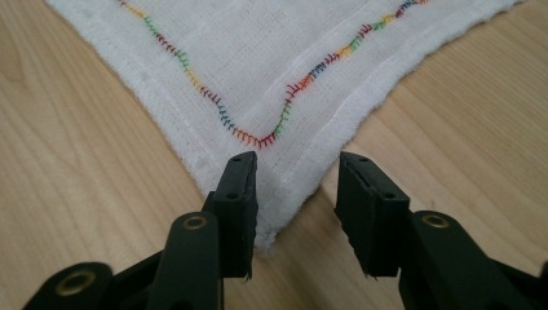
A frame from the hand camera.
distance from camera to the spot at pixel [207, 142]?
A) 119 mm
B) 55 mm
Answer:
A) 119 mm
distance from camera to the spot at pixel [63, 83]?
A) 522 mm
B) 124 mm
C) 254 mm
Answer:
B) 124 mm
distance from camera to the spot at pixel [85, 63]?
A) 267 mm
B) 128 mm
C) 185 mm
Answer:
B) 128 mm
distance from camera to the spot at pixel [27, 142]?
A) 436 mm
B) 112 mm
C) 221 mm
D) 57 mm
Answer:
B) 112 mm
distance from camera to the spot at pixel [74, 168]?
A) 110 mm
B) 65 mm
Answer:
A) 110 mm
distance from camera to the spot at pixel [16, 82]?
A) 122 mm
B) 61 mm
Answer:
A) 122 mm
